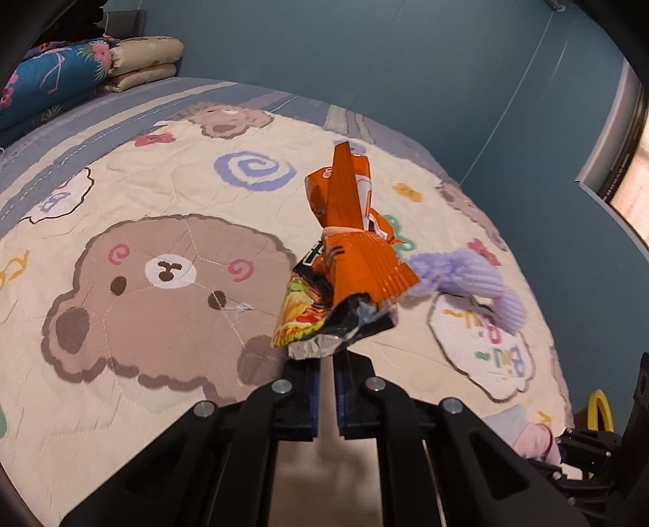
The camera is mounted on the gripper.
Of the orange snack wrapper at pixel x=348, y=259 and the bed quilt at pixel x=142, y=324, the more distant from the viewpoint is the bed quilt.
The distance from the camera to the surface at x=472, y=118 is one thousand one hundred ten millimetres.
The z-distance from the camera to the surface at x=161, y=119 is four hundred fifty-eight millimetres.
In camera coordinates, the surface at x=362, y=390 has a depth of seventy-eight millimetres.
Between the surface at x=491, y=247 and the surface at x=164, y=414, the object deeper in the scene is the surface at x=491, y=247.
